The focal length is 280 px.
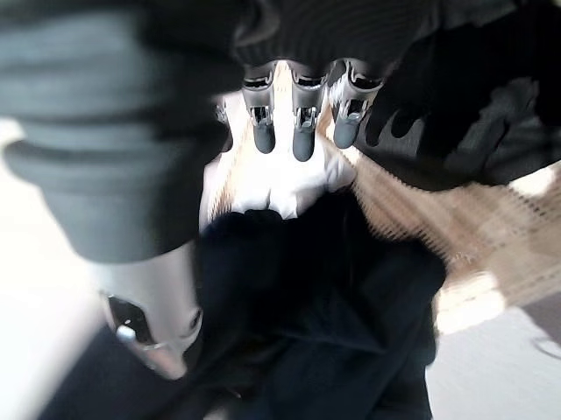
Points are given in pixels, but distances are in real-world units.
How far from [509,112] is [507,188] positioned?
0.093 metres

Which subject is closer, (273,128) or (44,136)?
(44,136)

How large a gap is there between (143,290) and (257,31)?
66 millimetres

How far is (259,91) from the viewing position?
135mm

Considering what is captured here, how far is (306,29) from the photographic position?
6.1 centimetres

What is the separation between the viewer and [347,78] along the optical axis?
117 mm

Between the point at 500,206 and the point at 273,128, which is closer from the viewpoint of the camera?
the point at 273,128

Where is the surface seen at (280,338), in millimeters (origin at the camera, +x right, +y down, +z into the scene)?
(7, 65, 156)

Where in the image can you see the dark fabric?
(325, 323)

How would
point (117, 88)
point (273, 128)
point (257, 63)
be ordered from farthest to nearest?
point (273, 128) > point (257, 63) > point (117, 88)

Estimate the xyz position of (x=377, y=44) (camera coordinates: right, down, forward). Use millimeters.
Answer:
(27, -44, 68)

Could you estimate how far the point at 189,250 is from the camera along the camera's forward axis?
0.073 meters

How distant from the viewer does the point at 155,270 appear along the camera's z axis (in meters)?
0.069

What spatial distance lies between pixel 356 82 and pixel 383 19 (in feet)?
0.192

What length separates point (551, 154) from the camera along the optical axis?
200 mm

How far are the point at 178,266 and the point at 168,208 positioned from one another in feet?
0.058

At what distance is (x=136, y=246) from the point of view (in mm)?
64

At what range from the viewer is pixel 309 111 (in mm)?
155
